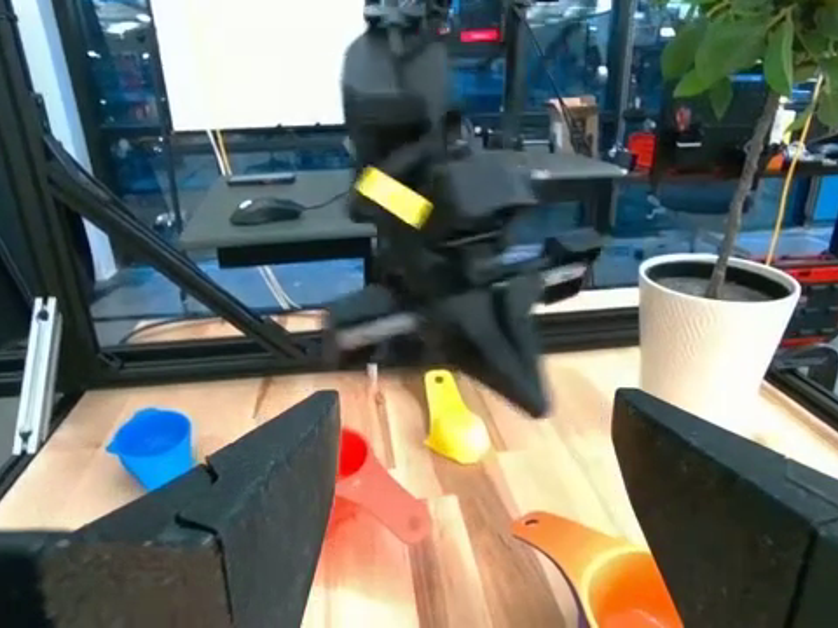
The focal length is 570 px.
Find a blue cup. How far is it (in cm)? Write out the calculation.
Position in the image: (149, 443)
Opposite edges: (129, 472), (186, 418)
Size in the image = √((186 - 129)² + (472 - 418)²) = 79 px
Physical size ≈ 6.5 cm
Depth = focal length × physical size / size in the image = 570 × 6.5 / 79 = 46.9 cm
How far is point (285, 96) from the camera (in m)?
2.86
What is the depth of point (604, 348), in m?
0.68
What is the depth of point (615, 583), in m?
0.33
